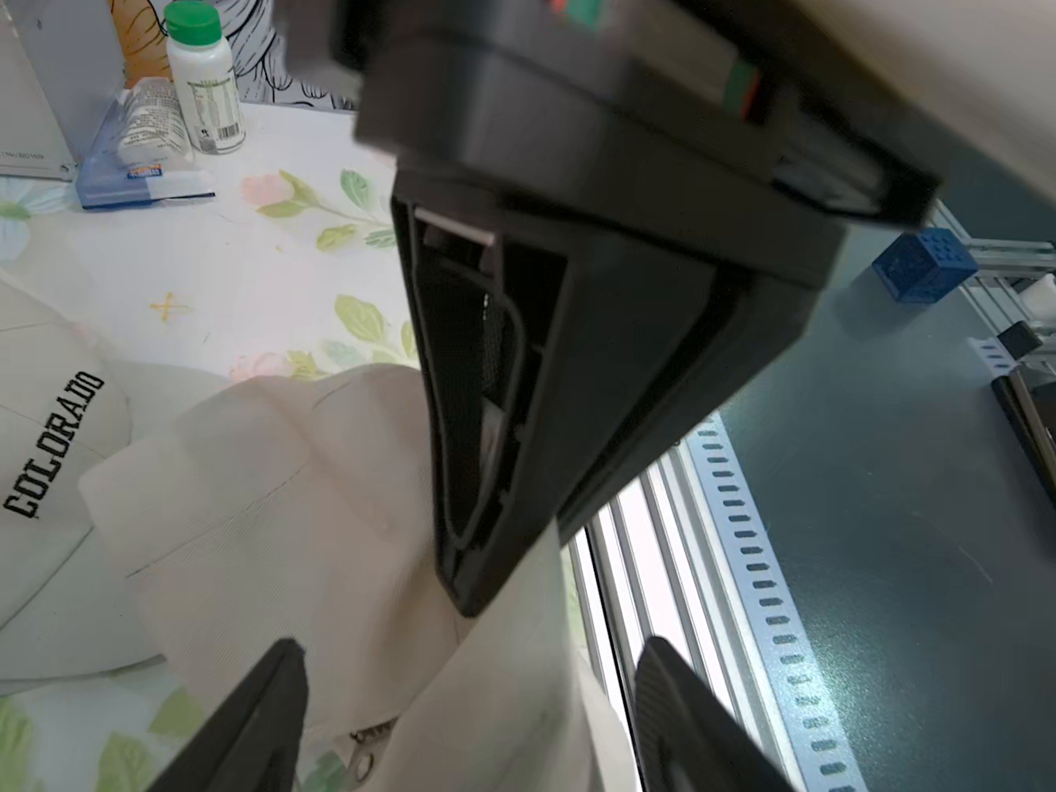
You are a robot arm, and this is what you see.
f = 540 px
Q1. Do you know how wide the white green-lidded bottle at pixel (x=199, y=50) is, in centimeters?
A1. Roughly 4.8 centimeters.

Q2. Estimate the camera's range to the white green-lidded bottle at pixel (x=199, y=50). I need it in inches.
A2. 16.9 inches.

